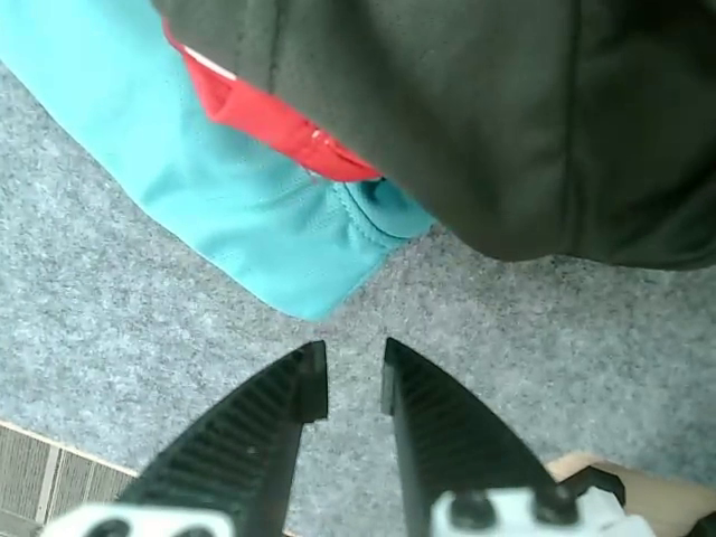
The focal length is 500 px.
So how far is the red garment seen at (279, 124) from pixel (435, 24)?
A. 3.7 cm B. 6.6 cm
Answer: A
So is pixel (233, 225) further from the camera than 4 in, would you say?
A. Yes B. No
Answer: A
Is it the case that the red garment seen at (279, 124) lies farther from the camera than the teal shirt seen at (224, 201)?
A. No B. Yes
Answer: A
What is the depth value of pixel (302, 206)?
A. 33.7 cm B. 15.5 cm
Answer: B
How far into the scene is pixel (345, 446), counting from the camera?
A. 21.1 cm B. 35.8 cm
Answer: A
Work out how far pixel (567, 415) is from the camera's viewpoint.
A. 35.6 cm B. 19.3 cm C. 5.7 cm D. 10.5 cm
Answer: B
